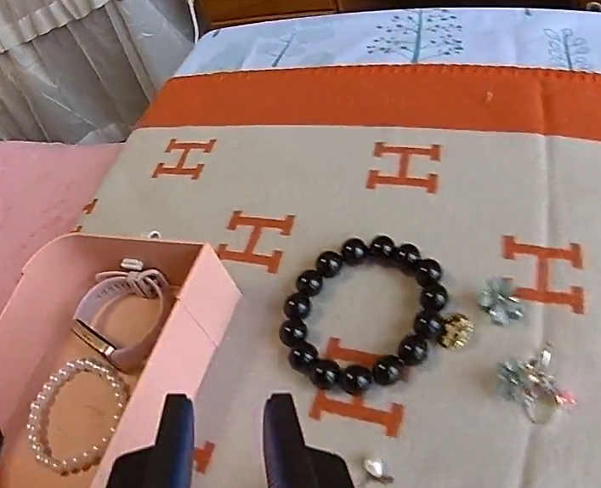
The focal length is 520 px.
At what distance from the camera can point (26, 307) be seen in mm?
299

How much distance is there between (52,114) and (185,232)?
1.355m

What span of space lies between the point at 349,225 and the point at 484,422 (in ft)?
0.467

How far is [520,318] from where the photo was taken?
0.802 feet

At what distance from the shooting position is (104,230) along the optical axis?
0.373 metres

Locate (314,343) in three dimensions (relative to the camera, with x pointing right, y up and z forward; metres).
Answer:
(0.008, -0.051, 0.269)

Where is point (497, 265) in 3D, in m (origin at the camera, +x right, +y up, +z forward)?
(0.107, -0.010, 0.267)

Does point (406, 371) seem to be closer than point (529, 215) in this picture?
Yes

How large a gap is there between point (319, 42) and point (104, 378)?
1.138 ft

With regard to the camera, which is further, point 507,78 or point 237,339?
point 507,78

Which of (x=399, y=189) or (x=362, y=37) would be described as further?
(x=362, y=37)

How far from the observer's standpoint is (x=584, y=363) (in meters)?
0.219

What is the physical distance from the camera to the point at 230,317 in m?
0.293

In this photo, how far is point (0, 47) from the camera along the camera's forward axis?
126.7 centimetres

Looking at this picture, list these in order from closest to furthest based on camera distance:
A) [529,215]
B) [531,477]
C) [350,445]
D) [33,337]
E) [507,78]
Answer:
1. [531,477]
2. [350,445]
3. [529,215]
4. [33,337]
5. [507,78]

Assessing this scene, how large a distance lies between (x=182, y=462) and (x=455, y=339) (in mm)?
183

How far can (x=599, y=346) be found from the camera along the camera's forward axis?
0.222 meters

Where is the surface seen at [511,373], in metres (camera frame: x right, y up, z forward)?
(0.101, -0.059, 0.227)

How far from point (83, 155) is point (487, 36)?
0.568 meters

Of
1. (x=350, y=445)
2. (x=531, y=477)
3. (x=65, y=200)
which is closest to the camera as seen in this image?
(x=531, y=477)

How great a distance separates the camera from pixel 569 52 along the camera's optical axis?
1.188 ft

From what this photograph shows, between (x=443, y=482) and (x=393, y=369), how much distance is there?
5.8 cm

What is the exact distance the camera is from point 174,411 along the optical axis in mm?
105
